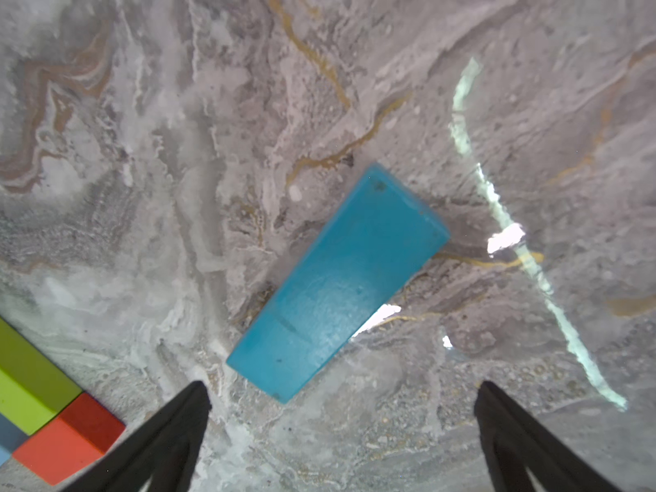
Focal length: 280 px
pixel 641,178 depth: 8 centimeters.
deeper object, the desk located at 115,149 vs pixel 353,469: Pixel 353,469.
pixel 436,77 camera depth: 8 centimeters.
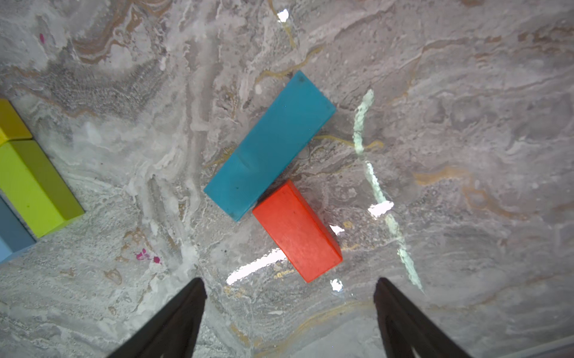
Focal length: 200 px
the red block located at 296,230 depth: 13 centimeters.
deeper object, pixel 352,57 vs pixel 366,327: Pixel 366,327.
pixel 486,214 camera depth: 13 centimeters.
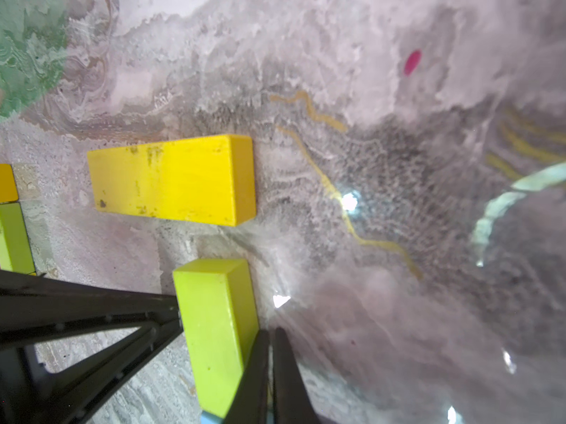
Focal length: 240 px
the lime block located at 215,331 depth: 9 centimeters.
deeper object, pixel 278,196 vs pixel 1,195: Pixel 1,195.
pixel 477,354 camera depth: 7 centimeters.
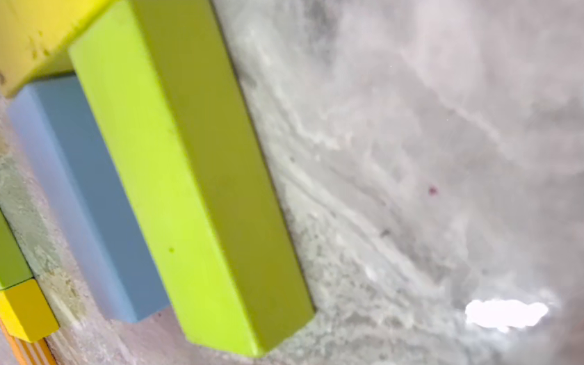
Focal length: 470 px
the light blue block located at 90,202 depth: 13 centimeters.
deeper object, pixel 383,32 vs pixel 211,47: Pixel 211,47.
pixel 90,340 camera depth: 25 centimeters.
